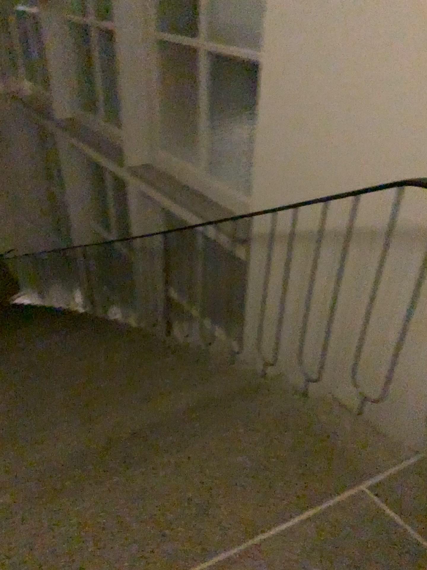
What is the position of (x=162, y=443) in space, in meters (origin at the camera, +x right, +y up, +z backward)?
(-0.19, -0.62, -1.79)

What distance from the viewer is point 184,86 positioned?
330 centimetres

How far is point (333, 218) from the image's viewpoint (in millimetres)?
2182

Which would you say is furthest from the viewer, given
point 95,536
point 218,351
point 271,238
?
point 218,351

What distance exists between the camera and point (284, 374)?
99.8 inches

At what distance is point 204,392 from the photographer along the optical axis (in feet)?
7.35

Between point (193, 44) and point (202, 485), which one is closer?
point (202, 485)

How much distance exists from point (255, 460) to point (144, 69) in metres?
3.03

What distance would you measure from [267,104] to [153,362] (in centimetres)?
162

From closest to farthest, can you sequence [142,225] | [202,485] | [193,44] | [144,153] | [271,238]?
[202,485] → [271,238] → [193,44] → [144,153] → [142,225]

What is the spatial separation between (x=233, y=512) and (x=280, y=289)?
1263mm

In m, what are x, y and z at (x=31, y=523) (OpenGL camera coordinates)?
(-0.54, -0.73, -1.42)

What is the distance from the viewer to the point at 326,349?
2430mm

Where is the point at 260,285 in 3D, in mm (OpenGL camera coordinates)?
(267, -35, -2660)

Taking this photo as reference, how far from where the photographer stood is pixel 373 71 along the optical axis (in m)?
1.78

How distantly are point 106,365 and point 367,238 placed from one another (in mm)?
1859

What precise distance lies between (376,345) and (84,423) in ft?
4.51

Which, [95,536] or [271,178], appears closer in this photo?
[95,536]

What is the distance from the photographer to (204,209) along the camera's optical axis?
332cm

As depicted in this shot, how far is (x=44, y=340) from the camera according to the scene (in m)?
4.41

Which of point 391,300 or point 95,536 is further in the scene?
point 391,300

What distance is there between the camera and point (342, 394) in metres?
2.46

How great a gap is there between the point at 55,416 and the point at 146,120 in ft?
7.89
